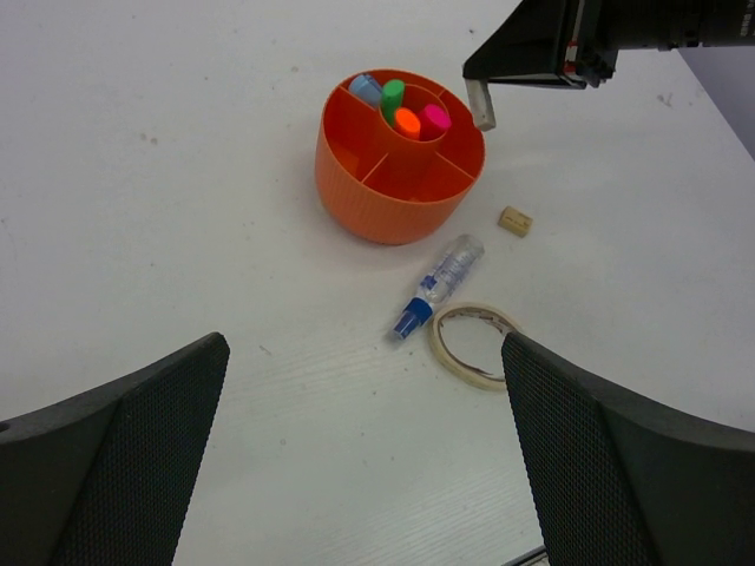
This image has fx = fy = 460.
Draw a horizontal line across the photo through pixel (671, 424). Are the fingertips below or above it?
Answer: above
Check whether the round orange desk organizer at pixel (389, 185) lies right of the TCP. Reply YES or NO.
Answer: YES
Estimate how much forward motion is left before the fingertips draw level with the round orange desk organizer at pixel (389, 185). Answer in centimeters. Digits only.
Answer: 27
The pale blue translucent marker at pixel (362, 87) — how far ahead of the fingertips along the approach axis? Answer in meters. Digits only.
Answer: 0.32
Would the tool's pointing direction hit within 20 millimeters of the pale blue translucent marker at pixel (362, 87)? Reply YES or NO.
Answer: NO
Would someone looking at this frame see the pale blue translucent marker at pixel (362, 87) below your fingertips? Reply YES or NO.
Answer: NO
